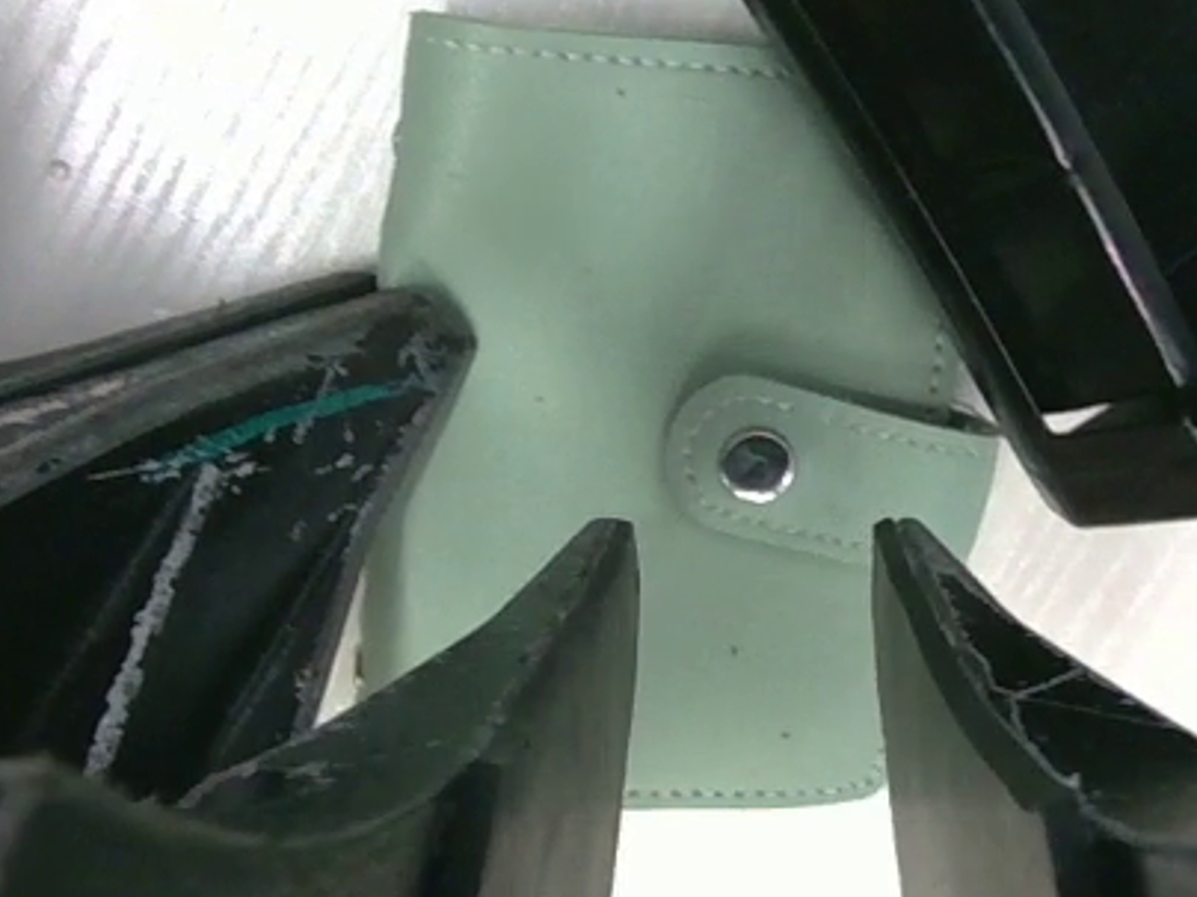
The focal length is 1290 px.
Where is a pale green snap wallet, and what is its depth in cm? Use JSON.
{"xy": [703, 395], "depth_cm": 16.5}
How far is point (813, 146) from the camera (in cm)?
16.2
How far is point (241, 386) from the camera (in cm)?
13.2
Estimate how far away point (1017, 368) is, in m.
0.148
